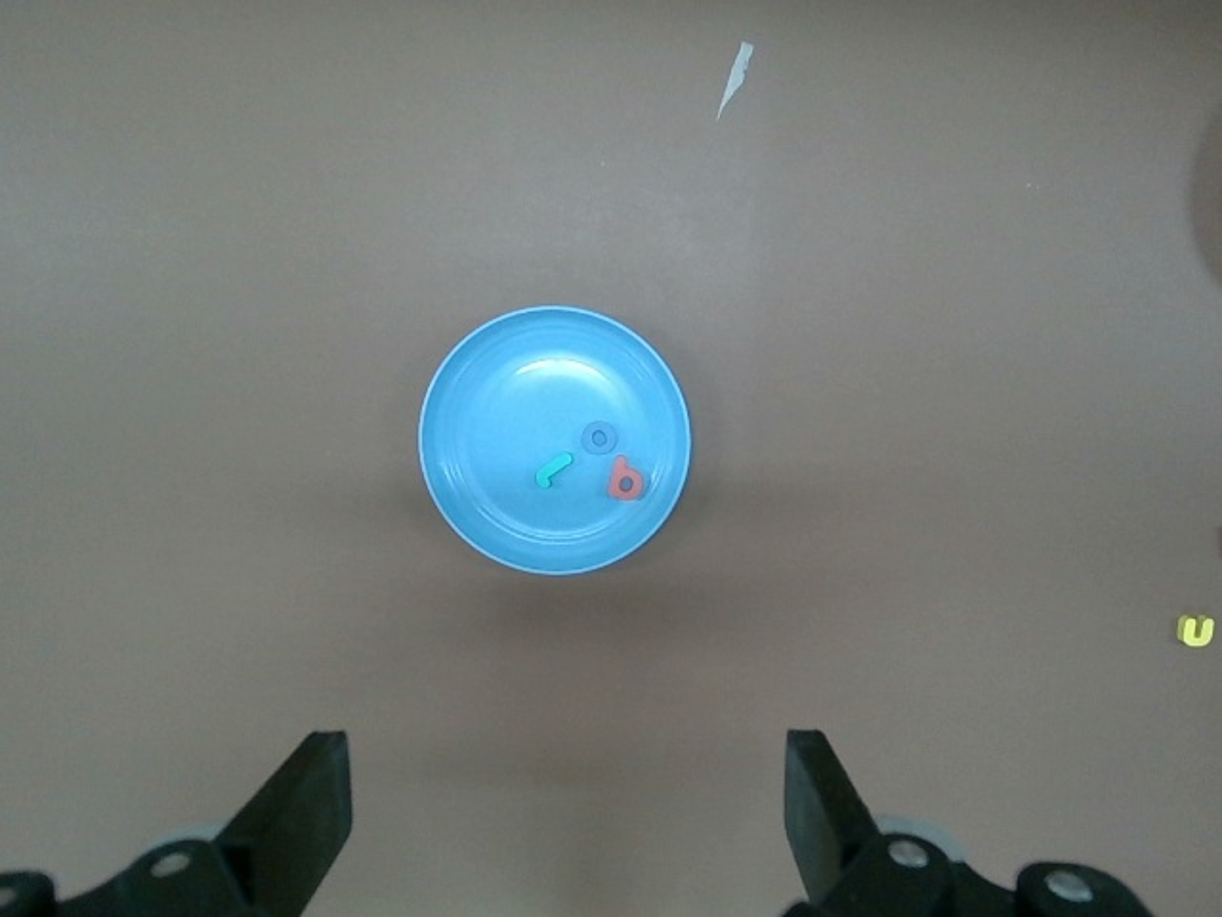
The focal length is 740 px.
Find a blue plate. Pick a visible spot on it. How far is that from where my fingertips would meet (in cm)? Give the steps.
Where the fingertips would meet: at (570, 746), depth ≈ 16.4 cm
Blue plate: at (554, 419), depth ≈ 55.5 cm
Ahead = object depth − fingertip depth = 55.5 − 16.4 = 39.1 cm
Right of the fingertips ≈ -3.6 cm
Down from the fingertips ≈ -9.8 cm
Distance = √(ahead² + right² + down²) = √(39.1² + (-3.6)² + (-9.8)²) = 40.5 cm
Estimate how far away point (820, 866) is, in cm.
12.3
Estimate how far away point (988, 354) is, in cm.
55.7
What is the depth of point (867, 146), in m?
0.532
